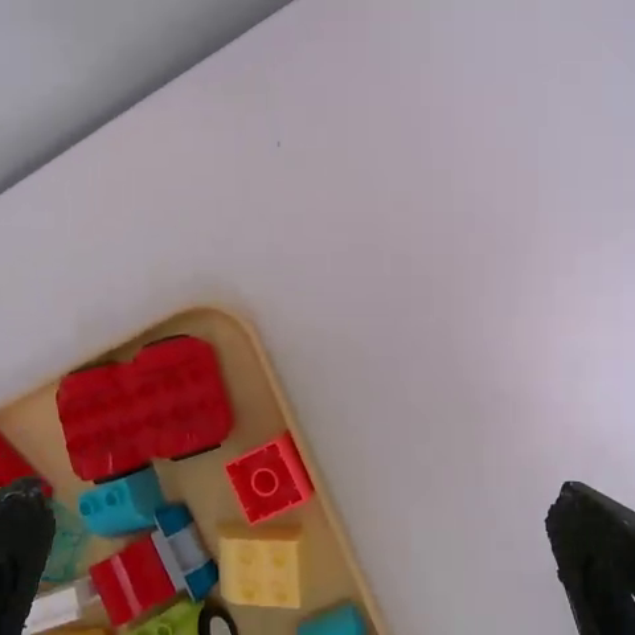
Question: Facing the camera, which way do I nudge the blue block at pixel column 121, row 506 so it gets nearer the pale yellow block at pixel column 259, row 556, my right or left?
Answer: Left

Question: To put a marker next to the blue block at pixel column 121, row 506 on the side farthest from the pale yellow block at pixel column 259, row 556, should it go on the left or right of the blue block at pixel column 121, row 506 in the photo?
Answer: Left

